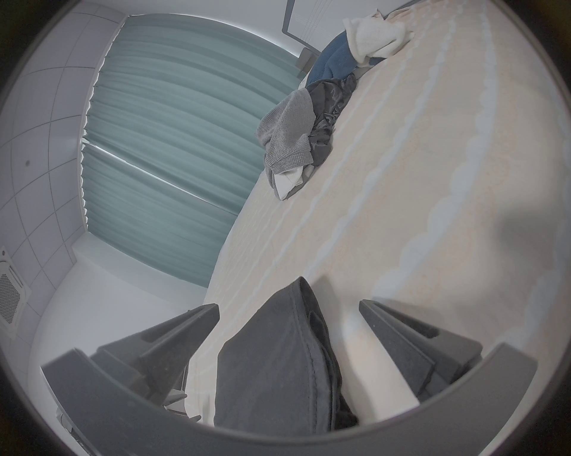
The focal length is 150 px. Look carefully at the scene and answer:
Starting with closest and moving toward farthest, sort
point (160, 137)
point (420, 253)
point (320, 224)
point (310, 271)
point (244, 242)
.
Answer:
point (420, 253) → point (310, 271) → point (320, 224) → point (244, 242) → point (160, 137)

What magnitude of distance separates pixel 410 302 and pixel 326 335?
0.067 meters

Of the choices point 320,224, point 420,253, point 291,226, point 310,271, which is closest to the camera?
point 420,253

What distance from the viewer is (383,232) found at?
106mm

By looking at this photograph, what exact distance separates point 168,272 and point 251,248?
2.575m

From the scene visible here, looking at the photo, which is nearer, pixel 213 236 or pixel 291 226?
pixel 291 226

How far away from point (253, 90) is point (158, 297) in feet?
9.509

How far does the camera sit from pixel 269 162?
0.883ft

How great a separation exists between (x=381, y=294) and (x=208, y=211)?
73.41 inches

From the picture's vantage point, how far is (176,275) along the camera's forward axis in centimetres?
215.5

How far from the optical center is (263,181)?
32.97 inches

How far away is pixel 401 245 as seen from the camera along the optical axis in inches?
3.49

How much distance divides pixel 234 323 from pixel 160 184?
183.7cm

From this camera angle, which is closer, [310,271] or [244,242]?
[310,271]

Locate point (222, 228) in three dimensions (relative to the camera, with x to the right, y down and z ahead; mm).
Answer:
(-773, 3, 1813)

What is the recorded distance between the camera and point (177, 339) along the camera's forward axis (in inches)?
1.92

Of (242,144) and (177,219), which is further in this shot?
(177,219)

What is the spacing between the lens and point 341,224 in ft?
0.499

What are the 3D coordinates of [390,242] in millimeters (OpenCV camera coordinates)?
(75, 10, 97)

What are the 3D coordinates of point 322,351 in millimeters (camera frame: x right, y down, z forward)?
(26, 85, 88)

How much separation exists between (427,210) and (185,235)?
221.3 centimetres

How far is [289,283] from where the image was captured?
189mm

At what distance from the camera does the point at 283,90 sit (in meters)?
1.106
